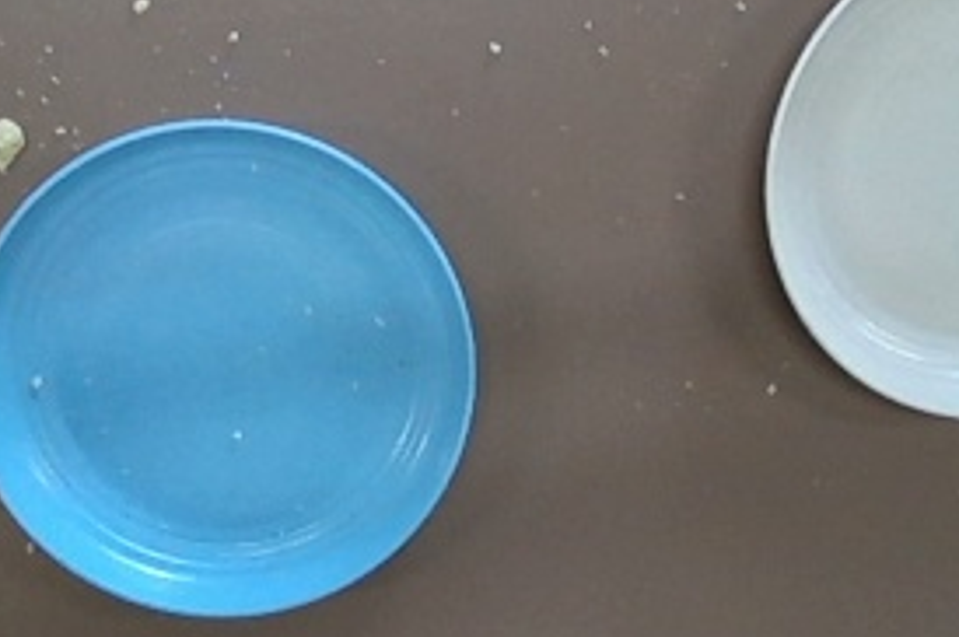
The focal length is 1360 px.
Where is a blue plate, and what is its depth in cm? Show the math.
Position in the image: (218, 330)
Edges: (218, 120), (218, 614)
Size in pixels = 614 - 120 = 494 px
Real size ≈ 19.7 cm
Distance from the camera = focal length * real size / size in pixels = 1360 * 19.7 / 494 = 54.2 cm
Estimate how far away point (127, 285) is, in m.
0.534
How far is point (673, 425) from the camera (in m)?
0.565
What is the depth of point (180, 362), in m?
0.543
